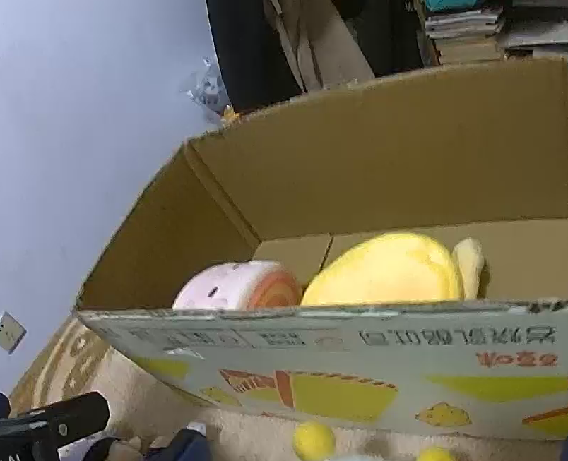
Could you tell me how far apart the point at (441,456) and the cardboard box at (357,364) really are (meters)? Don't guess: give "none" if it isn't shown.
0.051 m
